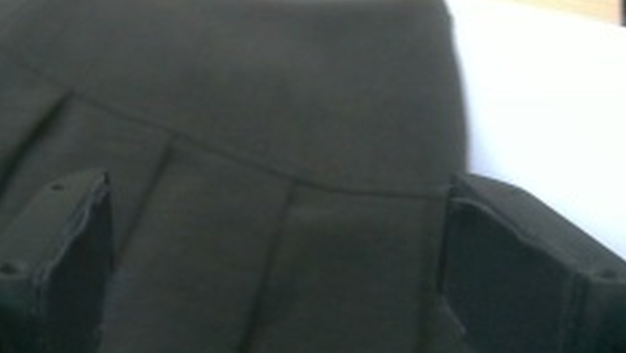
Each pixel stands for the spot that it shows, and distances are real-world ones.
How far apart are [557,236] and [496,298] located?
13 millimetres

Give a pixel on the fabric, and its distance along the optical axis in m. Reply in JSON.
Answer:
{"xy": [127, 119], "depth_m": 0.222}

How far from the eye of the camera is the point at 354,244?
217mm

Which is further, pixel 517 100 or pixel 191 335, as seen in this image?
pixel 517 100

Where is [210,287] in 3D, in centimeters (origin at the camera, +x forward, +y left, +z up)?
(19.7, 3.6, -3.8)

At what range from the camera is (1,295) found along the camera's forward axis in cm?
6.3

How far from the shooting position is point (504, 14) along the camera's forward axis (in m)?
0.34

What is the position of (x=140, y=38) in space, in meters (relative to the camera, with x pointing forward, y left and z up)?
(0.247, 0.076, 0.061)

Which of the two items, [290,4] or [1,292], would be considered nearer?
[1,292]

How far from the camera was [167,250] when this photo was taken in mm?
200

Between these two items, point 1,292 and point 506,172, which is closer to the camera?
point 1,292

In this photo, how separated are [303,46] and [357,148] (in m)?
0.06

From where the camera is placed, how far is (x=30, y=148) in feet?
0.66

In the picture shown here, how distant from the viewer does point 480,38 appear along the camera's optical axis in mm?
331

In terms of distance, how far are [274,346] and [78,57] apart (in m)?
0.14

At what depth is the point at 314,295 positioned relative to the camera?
204 millimetres

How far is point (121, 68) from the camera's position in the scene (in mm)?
234
